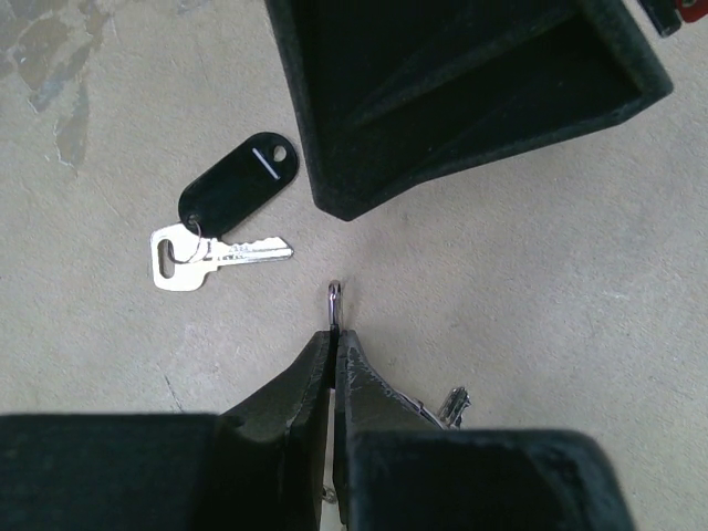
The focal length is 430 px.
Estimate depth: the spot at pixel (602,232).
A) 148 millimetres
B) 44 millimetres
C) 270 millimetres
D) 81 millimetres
A

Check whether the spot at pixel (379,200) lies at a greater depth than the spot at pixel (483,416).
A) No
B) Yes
A

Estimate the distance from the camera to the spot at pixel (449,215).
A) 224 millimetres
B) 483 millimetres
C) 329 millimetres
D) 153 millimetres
D

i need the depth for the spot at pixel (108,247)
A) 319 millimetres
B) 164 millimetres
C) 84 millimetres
B

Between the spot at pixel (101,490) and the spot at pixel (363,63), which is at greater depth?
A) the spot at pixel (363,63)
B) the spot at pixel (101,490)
A

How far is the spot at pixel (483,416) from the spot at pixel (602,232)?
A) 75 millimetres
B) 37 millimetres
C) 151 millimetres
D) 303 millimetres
A

